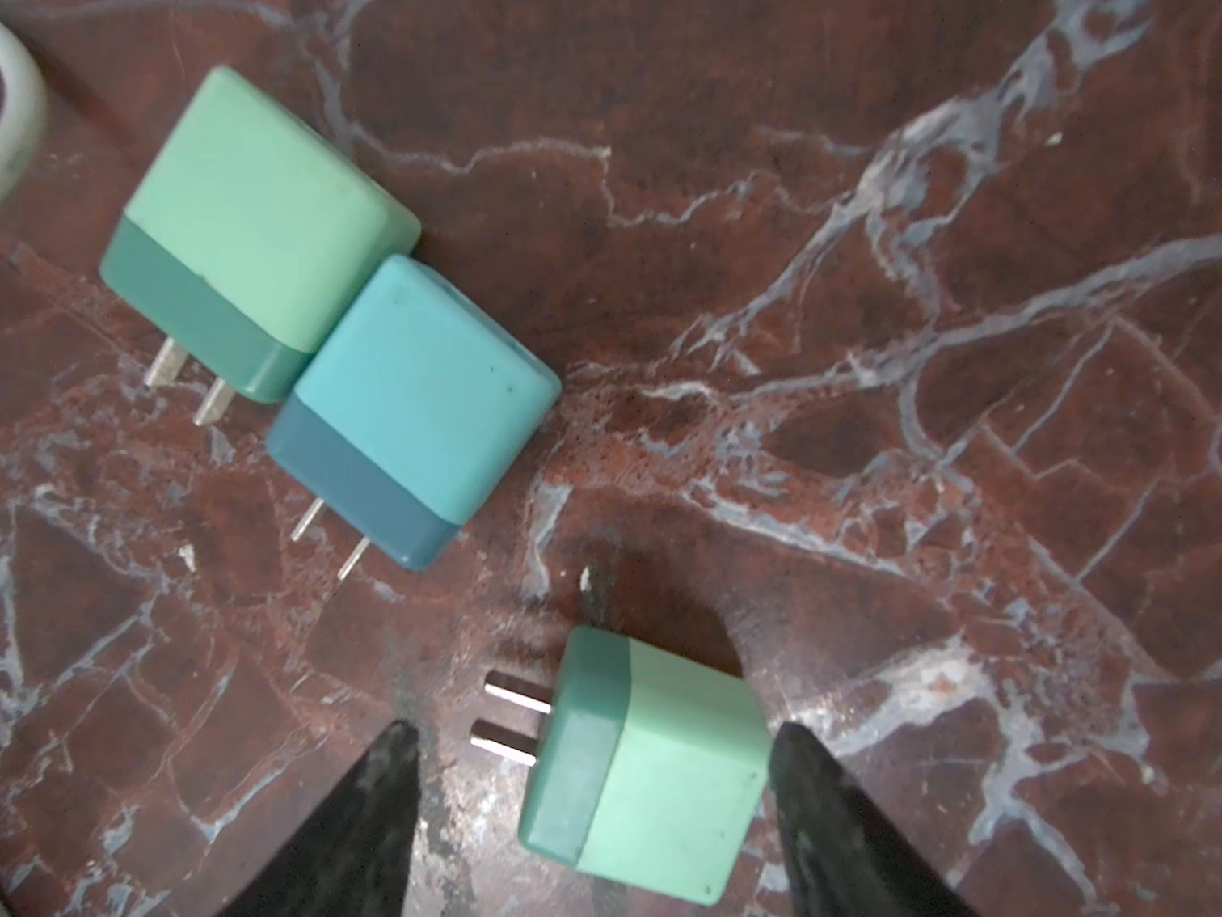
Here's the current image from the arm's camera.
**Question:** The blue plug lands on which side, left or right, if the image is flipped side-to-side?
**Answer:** right

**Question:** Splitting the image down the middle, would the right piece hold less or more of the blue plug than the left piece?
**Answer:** less

